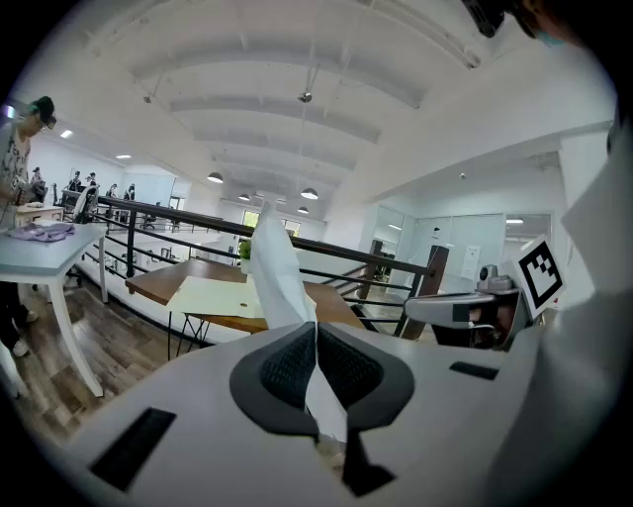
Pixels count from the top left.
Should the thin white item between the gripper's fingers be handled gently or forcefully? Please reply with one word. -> Gently
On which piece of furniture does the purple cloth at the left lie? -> On the white table
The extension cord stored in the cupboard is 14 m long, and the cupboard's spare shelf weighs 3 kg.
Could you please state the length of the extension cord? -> The extension cord is 14 m long.
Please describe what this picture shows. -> A wide-angle view shows a gripper holding a white, sheet-like item in a bright room with tables, a dark railing and a person standing at the left.
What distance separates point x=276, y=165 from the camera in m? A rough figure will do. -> 4.6
